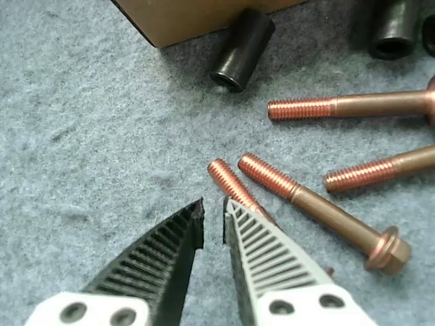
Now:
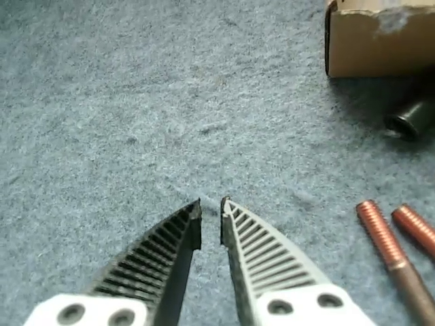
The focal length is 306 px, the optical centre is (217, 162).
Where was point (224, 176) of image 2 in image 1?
[86, 178]
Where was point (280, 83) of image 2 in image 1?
[115, 66]
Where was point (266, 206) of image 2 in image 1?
[132, 195]
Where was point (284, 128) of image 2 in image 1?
[130, 111]
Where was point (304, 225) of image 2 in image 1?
[170, 202]
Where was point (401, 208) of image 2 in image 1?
[242, 158]
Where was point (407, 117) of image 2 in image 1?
[224, 71]
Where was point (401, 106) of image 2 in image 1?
[218, 62]
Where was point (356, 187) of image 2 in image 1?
[206, 150]
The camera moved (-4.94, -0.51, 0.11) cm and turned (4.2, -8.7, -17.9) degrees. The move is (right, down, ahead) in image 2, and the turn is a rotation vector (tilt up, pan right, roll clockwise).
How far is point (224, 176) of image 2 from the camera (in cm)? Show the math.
Match in image 1: (86, 178)
Lens distortion: small
Without the rotation = (86, 178) rotated by (-4.2, 8.7, 17.9) degrees = (135, 167)
Shift in x = 135 - 224 = -89 px
Pixels from centre = 135 - 217 = -82 px
Depth = (focal length * move right - pixels from centre * move ahead) / shift = (306 * (-4.94) - (-82) * 0.11) / (-89) = (-1511.64 - (-9.02)) / (-89) = -1502.62 / (-89) = 16.9 cm
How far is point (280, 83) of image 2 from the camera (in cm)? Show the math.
Match in image 1: (115, 66)
Lens distortion: small
Without the rotation = (115, 66) rotated by (-4.2, 8.7, 17.9) degrees = (194, 74)
Shift in x = 194 - 280 = -86 px
Pixels from centre = 194 - 217 = -23 px
Depth = (focal length * move right - pixels from centre * move ahead) / shift = (306 * (-4.94) - (-23) * 0.11) / (-86) = (-1511.64 - (-2.53)) / (-86) = -1509.11 / (-86) = 17.5 cm
